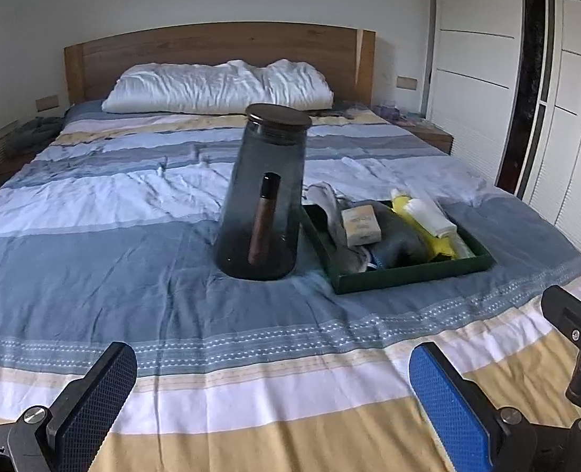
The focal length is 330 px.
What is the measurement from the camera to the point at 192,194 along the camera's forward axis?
67.6cm

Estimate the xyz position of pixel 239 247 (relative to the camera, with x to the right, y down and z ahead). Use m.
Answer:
(-0.069, 0.016, 0.440)

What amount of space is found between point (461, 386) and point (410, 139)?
4.182 ft

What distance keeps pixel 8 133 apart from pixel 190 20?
1208 mm

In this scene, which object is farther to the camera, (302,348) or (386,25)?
(386,25)

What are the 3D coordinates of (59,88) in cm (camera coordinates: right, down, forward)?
(-129.6, -88.0, 138.7)

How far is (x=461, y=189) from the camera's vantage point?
790mm

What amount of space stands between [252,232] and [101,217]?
0.383 meters

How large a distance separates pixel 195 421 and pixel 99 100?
5.312 ft

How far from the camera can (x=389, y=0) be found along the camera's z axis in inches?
63.11

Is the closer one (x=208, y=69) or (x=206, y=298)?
(x=206, y=298)

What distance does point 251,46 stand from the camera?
1.560 meters

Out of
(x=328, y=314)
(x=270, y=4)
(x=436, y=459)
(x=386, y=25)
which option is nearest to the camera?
(x=436, y=459)

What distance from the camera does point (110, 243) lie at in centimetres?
50.1

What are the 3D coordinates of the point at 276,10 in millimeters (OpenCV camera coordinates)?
(-55, -1275, 1522)

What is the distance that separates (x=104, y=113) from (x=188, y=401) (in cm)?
142.2

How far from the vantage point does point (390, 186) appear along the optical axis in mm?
766

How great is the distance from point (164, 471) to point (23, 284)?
38.5cm

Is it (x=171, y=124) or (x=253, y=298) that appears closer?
(x=253, y=298)

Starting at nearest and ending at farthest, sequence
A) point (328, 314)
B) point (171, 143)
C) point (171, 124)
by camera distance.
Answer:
point (328, 314), point (171, 143), point (171, 124)

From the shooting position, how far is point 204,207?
62.8 cm

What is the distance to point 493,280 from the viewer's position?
47.3 cm

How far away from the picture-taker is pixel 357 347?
0.359 metres
